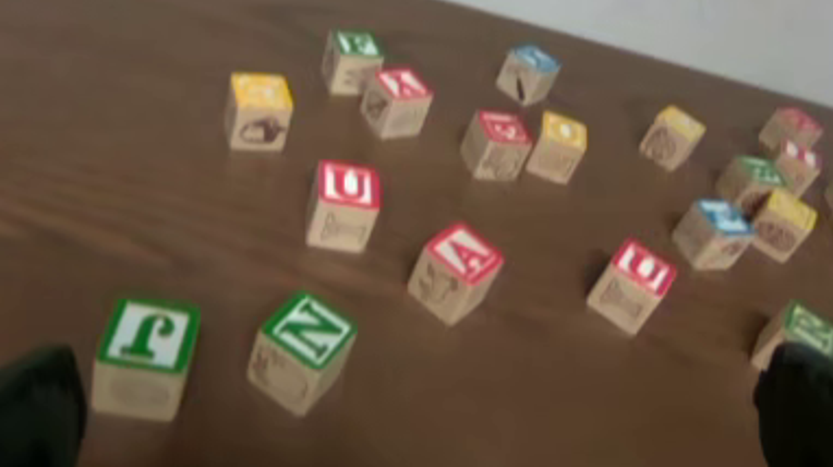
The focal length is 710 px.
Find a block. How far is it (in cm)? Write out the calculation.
Location: (306, 339)
Endpoints: (271, 396), (330, 307)
Size in the image = √((330 − 271)² + (396 − 307)²) = 107 px
True size ≈ 4.0 cm
Distance from the camera = focal length × true size / size in the image = 710 × 4.0 / 107 = 26.5 cm
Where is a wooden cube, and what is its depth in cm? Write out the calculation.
Location: (461, 262)
Endpoints: (425, 306), (482, 240)
Size in the image = √((482 − 425)² + (306 − 240)²) = 87 px
True size ≈ 4.1 cm
Distance from the camera = focal length × true size / size in the image = 710 × 4.1 / 87 = 33.5 cm
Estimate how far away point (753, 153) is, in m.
0.566
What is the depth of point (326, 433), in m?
0.273
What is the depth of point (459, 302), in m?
0.325
